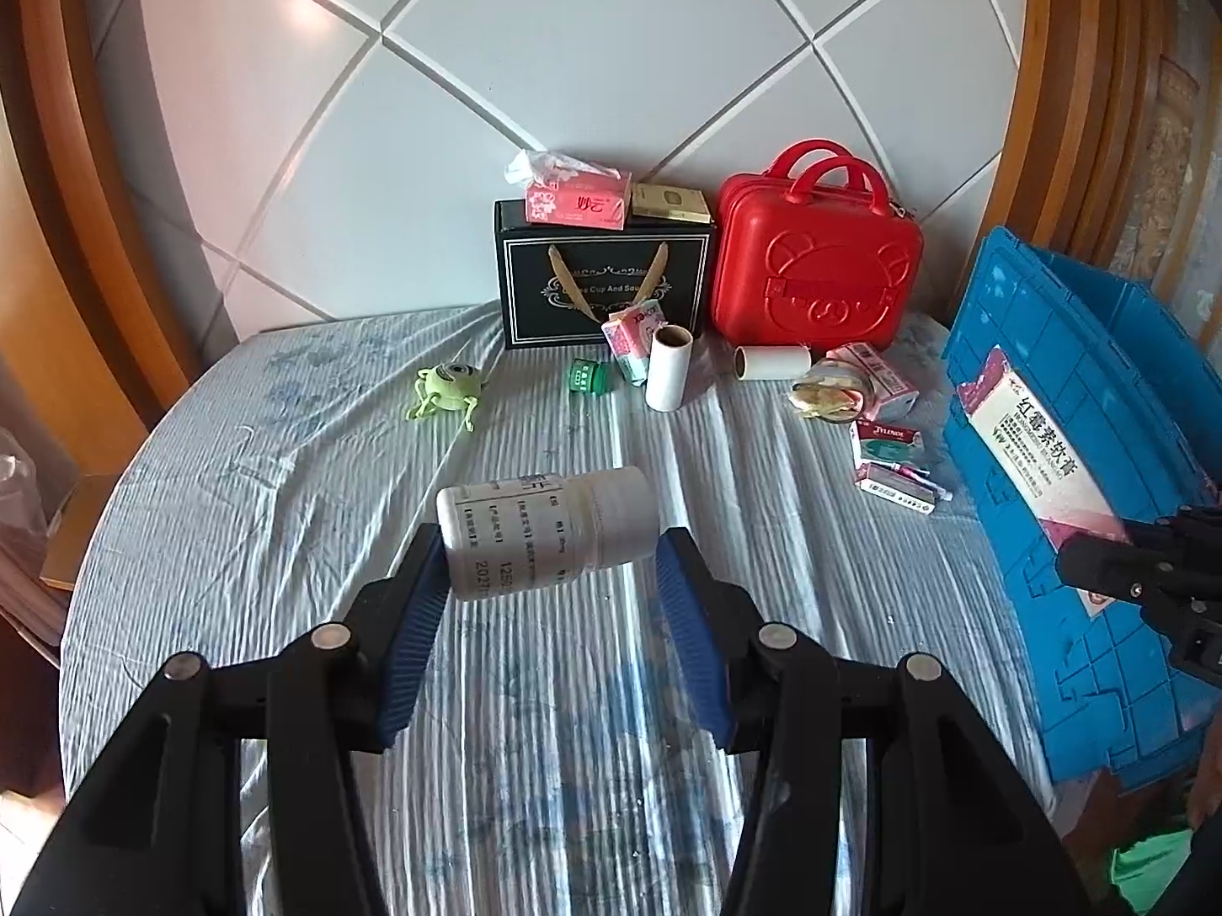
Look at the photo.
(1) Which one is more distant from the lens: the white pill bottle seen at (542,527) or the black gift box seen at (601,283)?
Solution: The black gift box is further away.
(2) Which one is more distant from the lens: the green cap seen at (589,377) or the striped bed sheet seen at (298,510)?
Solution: The green cap is further away.
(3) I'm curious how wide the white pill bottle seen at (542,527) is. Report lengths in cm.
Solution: About 2.5 centimetres, judging by the image.
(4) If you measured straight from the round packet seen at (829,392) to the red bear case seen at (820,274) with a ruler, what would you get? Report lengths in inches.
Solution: It comes to 6.0 inches.
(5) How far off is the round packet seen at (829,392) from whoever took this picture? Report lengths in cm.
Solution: That's 58.5 centimetres.
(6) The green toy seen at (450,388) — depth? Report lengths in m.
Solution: That's 0.598 metres.
